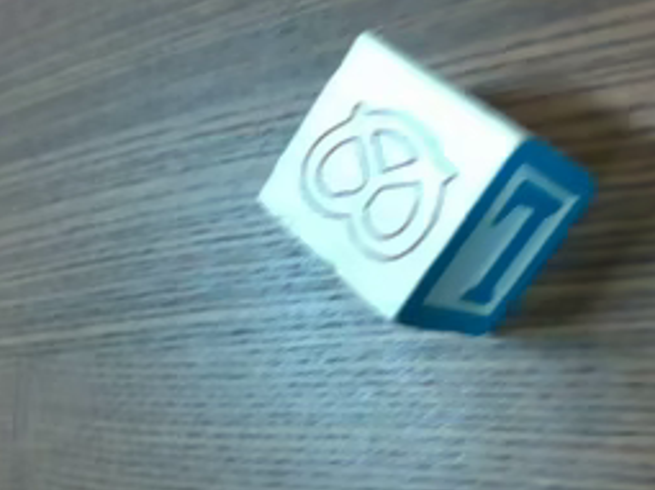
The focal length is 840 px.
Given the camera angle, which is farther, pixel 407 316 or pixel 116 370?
pixel 116 370

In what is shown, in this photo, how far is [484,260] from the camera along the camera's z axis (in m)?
0.114

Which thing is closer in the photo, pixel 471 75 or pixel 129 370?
pixel 471 75

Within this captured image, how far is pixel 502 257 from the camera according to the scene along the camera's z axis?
4.63 inches

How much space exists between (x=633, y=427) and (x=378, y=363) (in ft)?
0.141

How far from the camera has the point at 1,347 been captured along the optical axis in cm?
20.2

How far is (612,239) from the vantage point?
0.123m

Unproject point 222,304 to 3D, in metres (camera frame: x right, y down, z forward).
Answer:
(-0.021, 0.012, 0.164)

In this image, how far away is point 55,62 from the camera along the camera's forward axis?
0.206 meters

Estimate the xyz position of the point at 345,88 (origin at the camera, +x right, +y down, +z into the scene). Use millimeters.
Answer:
(2, -22, 116)

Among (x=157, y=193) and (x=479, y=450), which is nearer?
(x=479, y=450)

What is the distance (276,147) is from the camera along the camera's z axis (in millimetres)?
162

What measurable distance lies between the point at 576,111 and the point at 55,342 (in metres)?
0.126

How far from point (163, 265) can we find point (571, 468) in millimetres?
93

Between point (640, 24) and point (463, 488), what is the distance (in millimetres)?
76

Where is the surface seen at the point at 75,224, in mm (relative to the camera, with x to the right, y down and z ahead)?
(-58, -5, 193)

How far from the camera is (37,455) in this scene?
0.189 m

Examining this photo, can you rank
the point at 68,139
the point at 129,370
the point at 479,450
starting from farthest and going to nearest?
the point at 68,139 > the point at 129,370 > the point at 479,450

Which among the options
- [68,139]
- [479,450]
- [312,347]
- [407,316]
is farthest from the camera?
[68,139]

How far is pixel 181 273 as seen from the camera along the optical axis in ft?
0.563

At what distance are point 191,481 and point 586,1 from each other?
0.369 ft

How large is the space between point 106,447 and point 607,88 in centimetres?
12.3

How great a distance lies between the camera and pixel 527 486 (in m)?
0.125
